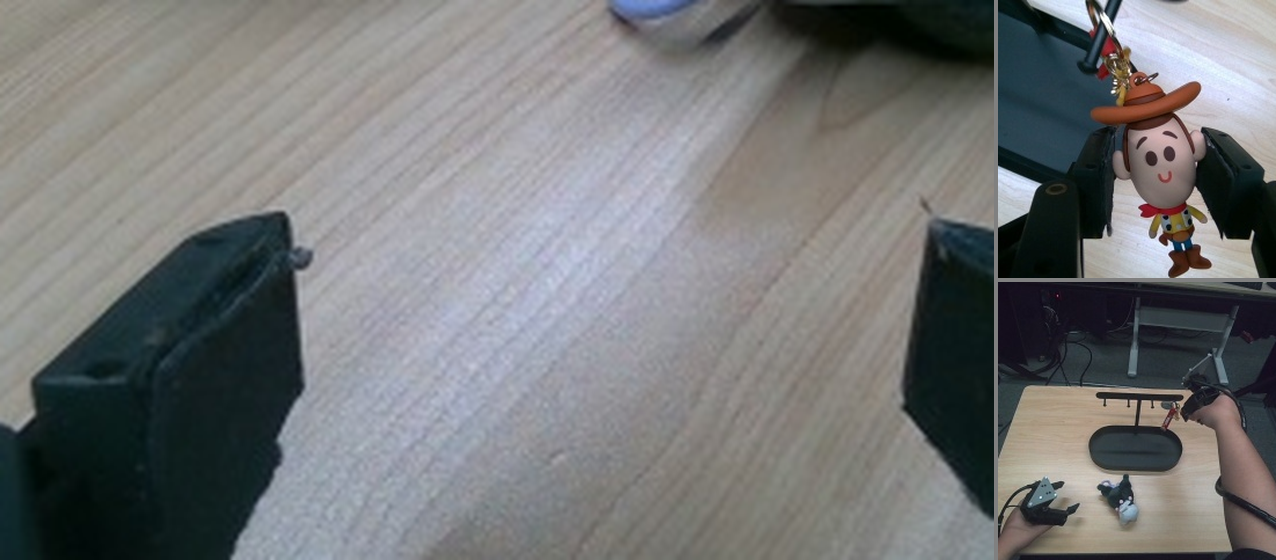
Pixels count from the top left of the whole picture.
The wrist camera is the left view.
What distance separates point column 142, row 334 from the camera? 73mm
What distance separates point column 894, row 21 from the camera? 177mm
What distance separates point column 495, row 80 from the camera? 177mm
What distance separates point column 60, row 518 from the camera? 66mm
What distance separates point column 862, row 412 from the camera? 132mm
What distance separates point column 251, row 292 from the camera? 85mm
